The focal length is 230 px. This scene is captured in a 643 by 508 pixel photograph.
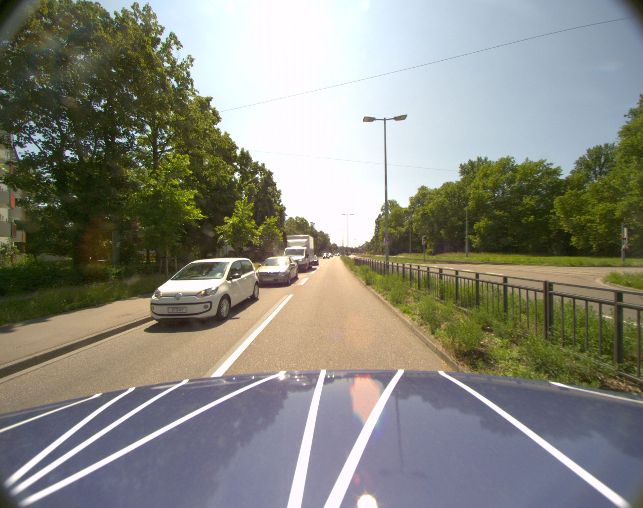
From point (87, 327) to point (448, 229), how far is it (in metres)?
66.9

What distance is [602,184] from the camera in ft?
109

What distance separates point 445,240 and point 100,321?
82265 millimetres

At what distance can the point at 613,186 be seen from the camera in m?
32.7

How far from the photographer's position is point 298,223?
211ft

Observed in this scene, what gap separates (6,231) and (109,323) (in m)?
26.0

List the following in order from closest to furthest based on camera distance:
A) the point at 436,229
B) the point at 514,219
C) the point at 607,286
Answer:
the point at 607,286
the point at 514,219
the point at 436,229

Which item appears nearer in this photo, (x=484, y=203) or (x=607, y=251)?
(x=607, y=251)

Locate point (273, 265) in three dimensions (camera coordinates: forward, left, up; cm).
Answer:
(1322, 276, -69)

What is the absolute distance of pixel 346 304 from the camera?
7.35 m

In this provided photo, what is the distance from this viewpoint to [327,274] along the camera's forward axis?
17.4 m

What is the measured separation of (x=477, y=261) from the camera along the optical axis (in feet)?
102

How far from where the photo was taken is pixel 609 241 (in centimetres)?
3480

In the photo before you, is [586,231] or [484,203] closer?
[586,231]

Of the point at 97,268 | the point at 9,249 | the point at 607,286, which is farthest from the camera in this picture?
the point at 9,249

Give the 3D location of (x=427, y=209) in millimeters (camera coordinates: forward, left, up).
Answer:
(65773, -30399, 12624)

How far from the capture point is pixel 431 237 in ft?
216

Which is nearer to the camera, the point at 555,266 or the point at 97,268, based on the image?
the point at 97,268

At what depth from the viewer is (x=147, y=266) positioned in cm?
1459

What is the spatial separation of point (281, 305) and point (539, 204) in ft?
198

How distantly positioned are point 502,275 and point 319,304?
13825mm

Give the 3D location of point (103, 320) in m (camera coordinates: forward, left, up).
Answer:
(5.71, 5.39, -1.65)

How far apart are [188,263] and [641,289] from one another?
24.6 meters
